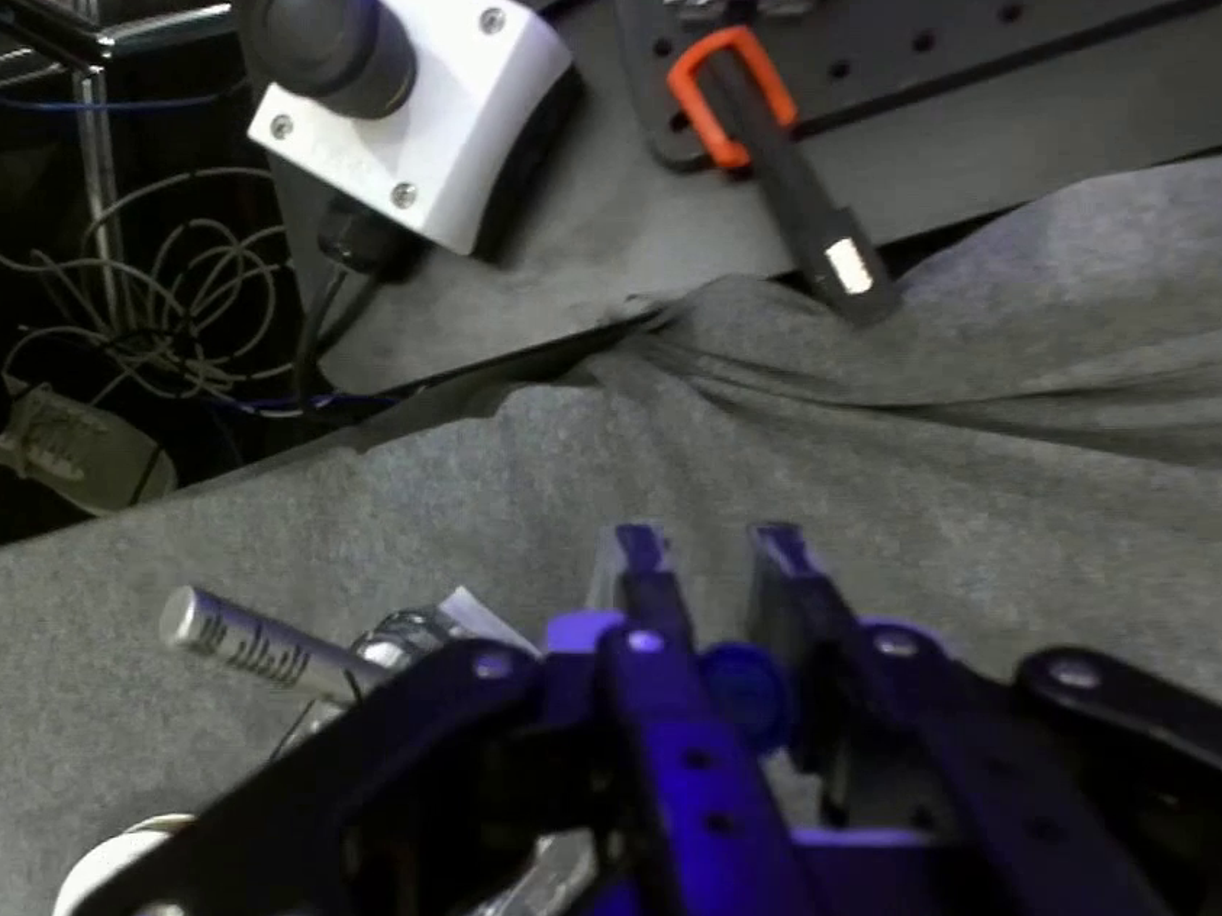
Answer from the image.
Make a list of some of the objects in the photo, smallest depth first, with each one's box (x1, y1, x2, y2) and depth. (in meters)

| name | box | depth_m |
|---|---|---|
| orange and black clamp | [667, 26, 900, 325] | 0.330 |
| black cable | [293, 267, 348, 416] | 0.393 |
| silver metal tube | [104, 1, 236, 61] | 1.189 |

